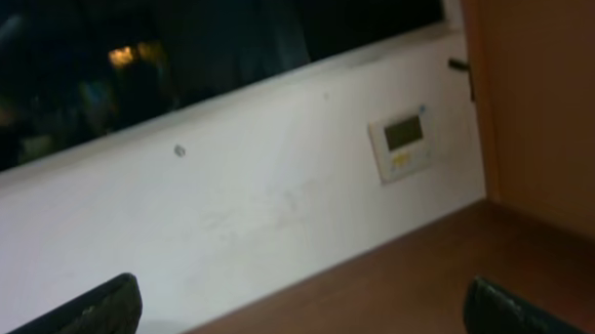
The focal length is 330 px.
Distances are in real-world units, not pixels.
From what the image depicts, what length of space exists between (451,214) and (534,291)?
267 millimetres

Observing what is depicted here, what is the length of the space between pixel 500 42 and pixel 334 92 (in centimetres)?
31.1

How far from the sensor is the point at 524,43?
54.9 centimetres

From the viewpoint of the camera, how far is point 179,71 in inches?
21.41

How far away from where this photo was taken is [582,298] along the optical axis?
45.1cm

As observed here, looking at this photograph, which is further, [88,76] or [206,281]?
[206,281]

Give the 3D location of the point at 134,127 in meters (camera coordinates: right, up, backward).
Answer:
(-0.267, 0.065, -0.547)

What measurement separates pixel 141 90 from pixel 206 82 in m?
0.104

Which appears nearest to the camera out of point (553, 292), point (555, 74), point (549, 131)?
point (553, 292)

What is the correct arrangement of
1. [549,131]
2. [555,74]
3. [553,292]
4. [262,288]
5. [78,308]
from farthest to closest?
[262,288], [549,131], [555,74], [553,292], [78,308]

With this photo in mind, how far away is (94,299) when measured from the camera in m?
0.076

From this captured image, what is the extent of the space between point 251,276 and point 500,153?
566 millimetres

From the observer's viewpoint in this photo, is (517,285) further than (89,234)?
No

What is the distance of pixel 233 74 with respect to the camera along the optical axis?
565 millimetres

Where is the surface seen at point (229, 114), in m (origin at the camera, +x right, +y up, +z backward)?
(-0.117, 0.091, -0.574)

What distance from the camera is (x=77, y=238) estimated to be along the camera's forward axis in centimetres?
55.6

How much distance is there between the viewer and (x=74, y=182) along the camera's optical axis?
536mm

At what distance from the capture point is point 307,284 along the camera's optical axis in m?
0.668

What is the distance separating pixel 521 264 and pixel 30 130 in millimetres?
813

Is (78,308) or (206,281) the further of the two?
(206,281)

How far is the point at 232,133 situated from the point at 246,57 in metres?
0.131

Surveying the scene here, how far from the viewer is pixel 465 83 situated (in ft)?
2.219

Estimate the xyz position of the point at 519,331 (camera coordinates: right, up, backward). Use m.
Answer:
(0.047, -0.035, -0.069)
